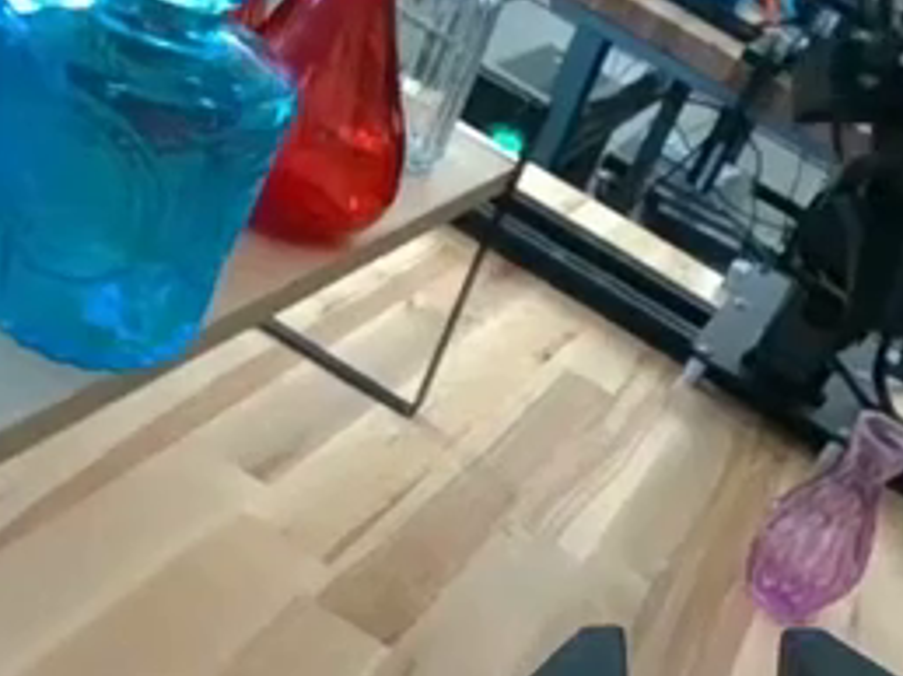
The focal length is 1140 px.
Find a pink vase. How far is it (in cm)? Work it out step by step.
Pixel: (827, 527)
Endpoints: (776, 622), (881, 412)
Apparent size = √((881 - 776)² + (622 - 412)²) = 235 px
True size ≈ 12.1 cm
Depth = focal length · true size / apparent size = 1140 · 12.1 / 235 = 58.7 cm
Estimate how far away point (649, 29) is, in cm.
171.4
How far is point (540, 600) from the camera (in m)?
0.526
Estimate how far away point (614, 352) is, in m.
0.755
